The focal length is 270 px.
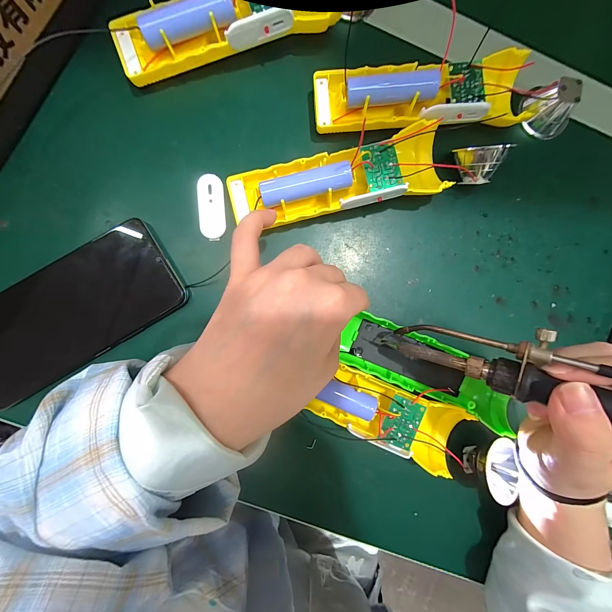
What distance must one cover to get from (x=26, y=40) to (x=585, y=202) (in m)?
0.437

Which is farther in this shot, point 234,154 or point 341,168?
point 234,154

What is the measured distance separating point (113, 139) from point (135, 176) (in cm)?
3.3

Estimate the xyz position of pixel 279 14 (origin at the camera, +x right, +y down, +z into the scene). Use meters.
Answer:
(-0.018, -0.205, 0.191)

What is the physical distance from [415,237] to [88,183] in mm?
263

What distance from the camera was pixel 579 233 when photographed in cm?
23.5

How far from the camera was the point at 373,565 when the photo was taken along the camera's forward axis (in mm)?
351

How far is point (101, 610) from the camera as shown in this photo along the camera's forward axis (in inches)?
5.18

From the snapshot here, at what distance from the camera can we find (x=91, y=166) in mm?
210

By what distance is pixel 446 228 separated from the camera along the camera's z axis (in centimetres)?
23.0

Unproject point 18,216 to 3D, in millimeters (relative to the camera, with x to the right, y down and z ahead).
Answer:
(-220, -68, 208)

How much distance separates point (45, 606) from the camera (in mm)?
121

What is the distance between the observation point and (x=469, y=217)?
0.756 ft

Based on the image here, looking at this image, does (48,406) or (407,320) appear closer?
(48,406)

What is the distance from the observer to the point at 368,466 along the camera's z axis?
0.716 ft

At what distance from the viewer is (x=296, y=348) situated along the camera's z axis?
0.124 meters

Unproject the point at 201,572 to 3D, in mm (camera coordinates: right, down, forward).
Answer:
(-75, 192, 196)

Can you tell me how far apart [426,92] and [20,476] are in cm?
33.9

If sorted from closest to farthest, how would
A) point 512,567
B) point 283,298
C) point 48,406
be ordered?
1. point 283,298
2. point 48,406
3. point 512,567

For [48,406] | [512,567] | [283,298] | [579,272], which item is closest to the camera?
[283,298]

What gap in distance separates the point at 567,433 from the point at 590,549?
0.120 metres

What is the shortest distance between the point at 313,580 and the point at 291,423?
0.158 meters

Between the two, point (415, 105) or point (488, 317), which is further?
point (488, 317)
